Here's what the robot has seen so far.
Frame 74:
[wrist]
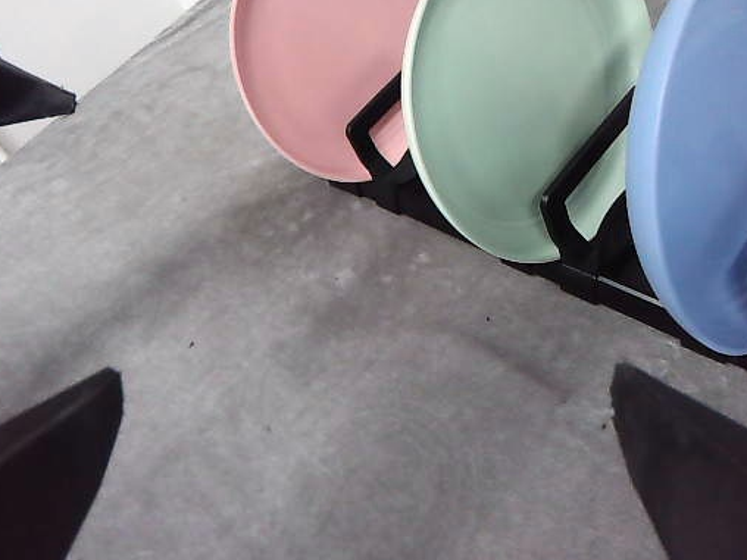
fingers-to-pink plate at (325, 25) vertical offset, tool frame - Up by 3.3 centimetres.
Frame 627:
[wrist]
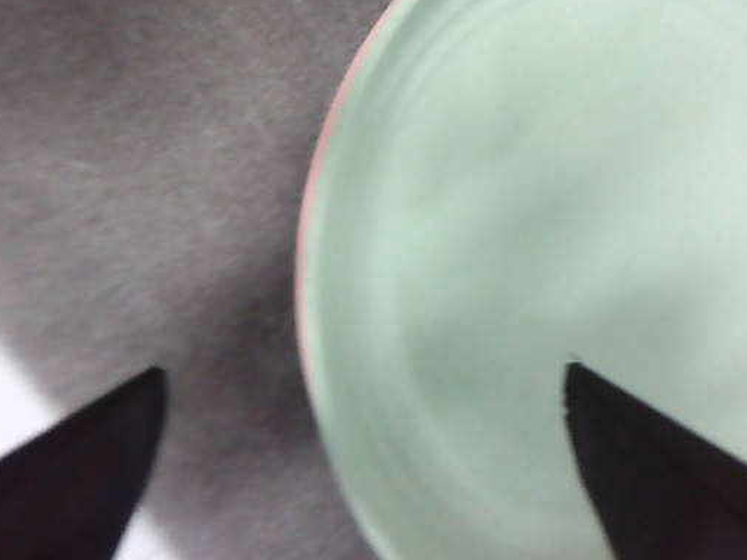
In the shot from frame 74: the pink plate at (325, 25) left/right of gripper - Left.
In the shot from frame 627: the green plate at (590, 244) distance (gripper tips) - 10.2 centimetres.
